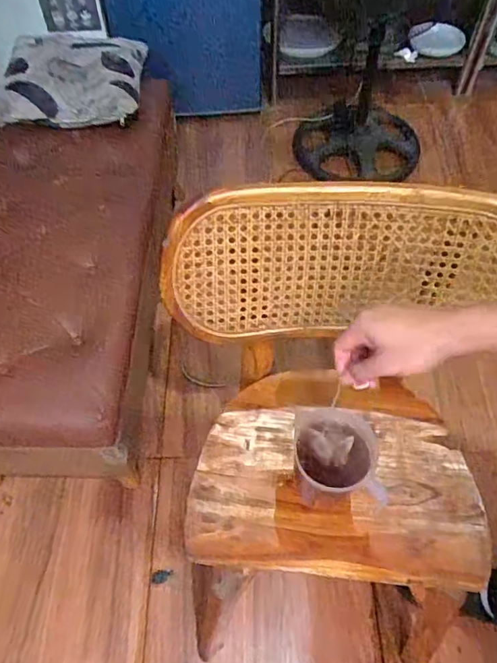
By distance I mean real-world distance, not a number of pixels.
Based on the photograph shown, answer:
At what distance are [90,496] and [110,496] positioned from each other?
5.1 centimetres

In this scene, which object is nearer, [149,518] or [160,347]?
[149,518]

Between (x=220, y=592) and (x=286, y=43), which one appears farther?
(x=286, y=43)

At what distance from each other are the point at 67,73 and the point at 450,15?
4.243ft

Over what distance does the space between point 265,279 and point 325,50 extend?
5.056 ft

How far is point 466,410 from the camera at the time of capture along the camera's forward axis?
128.5 centimetres

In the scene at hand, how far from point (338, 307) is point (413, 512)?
0.34 metres

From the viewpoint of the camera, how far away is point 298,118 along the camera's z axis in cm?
201.3

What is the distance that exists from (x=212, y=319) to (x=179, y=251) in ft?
0.38

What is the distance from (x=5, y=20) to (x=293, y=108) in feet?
3.38

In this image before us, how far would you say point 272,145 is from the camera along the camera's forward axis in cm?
210.9

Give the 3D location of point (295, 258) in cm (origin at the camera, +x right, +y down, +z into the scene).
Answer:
(6.4, -10.0, 69.1)

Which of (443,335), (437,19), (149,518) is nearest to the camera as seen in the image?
(443,335)

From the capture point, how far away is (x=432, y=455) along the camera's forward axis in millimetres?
813

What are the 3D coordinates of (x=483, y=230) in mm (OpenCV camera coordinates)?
(295, -127, 633)

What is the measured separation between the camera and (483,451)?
50.47 inches

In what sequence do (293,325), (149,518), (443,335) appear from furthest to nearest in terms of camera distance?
(149,518), (293,325), (443,335)

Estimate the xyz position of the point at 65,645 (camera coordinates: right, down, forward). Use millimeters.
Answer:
(-386, 660, 1055)

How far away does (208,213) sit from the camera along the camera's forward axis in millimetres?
646

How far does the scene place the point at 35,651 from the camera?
1.05 metres

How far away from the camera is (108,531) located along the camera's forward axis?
1155 mm

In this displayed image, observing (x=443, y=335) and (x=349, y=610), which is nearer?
(x=443, y=335)

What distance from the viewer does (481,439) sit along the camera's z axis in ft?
4.21
